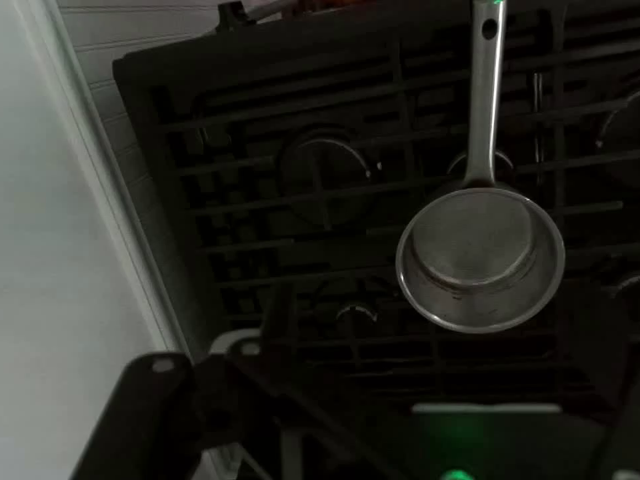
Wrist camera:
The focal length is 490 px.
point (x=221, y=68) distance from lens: 52.3 cm.
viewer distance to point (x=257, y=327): 71.0 cm.
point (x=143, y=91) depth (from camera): 54.9 cm.
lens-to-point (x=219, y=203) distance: 61.8 cm.
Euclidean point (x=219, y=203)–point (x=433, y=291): 28.3 cm.
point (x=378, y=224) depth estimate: 59.0 cm.
